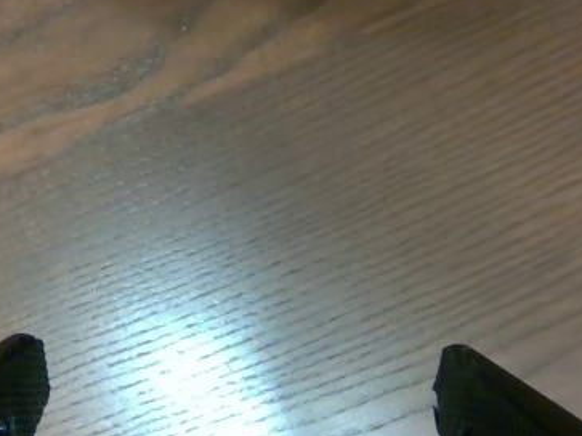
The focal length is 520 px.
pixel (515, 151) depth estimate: 218 millimeters
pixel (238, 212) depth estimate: 213 millimeters
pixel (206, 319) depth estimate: 223 millimeters
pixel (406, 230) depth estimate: 222 millimeters
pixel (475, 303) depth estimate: 233 millimeters
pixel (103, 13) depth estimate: 189 millimeters
